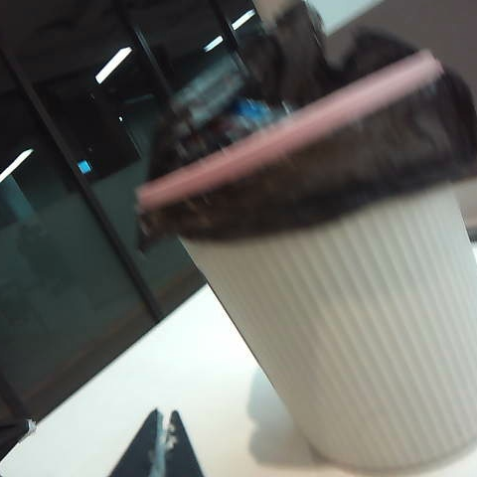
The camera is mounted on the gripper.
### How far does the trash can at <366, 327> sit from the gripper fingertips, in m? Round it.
0.23 m.

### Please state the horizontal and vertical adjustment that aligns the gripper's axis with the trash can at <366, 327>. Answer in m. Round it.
0.11 m right and 0.12 m down.

